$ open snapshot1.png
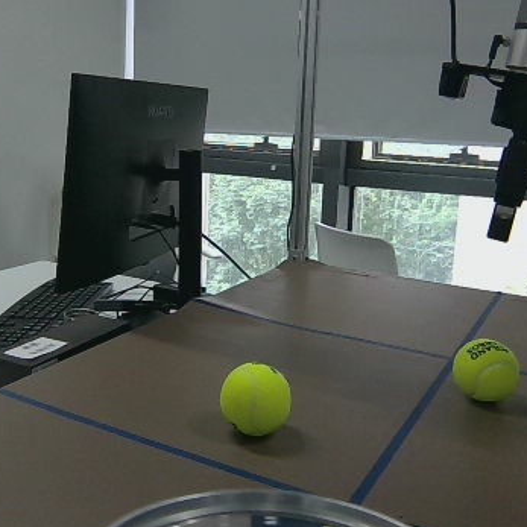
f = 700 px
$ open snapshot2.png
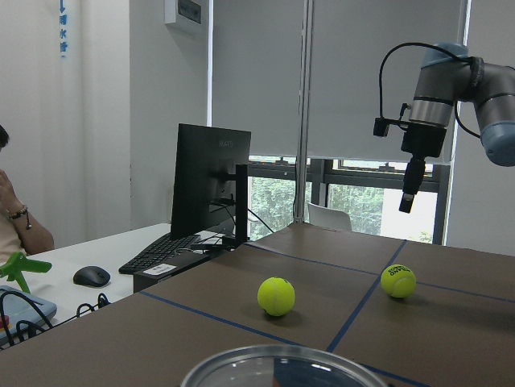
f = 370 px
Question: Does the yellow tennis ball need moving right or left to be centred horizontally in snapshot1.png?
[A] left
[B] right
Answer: A

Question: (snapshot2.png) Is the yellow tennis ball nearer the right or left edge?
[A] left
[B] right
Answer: B

